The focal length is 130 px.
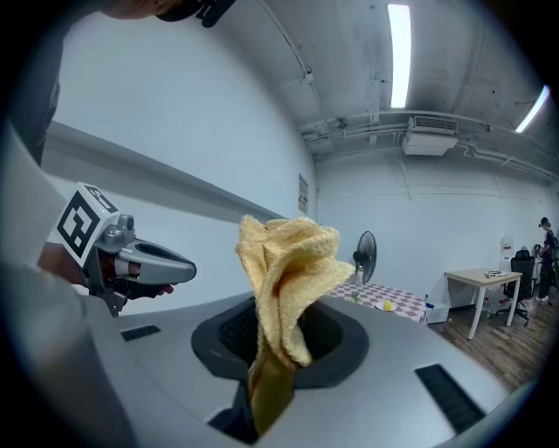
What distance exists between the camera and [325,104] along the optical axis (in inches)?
60.81

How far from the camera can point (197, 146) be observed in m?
0.571

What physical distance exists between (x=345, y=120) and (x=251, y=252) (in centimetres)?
218.7

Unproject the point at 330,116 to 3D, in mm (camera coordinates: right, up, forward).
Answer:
(757, 1656, 1668)

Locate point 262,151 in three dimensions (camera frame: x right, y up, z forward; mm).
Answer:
(-175, 631, 1084)

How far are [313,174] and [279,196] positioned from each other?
1.523m

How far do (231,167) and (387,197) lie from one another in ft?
8.390

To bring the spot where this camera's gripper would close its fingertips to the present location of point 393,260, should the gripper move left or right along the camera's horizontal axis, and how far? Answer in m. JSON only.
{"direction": "right", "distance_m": 1.871}

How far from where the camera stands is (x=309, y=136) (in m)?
2.059

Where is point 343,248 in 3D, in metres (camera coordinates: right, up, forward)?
(1.119, -0.477, 2.246)

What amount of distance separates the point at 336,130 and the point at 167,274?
2.678 meters

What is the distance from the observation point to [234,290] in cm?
96.1

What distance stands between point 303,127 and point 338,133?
0.641m

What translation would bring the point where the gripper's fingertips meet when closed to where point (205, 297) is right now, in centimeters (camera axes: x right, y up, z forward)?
(-49.6, -43.6, 62.3)

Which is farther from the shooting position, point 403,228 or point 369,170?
point 369,170

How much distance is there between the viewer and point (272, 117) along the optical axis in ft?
4.071

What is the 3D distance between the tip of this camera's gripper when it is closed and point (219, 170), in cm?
78.9

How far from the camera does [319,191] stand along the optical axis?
267.9 centimetres

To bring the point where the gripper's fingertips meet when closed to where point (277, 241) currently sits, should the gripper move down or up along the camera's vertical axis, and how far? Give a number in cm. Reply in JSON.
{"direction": "up", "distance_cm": 4.1}

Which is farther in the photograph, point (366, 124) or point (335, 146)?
point (335, 146)

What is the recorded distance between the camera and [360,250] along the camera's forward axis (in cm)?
177.3

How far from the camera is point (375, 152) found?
2183 millimetres

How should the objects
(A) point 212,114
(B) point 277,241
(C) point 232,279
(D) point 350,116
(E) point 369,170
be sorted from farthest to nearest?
(E) point 369,170
(D) point 350,116
(C) point 232,279
(A) point 212,114
(B) point 277,241

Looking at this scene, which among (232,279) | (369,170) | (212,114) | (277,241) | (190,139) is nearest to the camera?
(277,241)

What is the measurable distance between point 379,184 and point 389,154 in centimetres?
72.8

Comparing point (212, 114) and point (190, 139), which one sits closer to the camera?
point (190, 139)

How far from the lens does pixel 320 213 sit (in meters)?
2.590
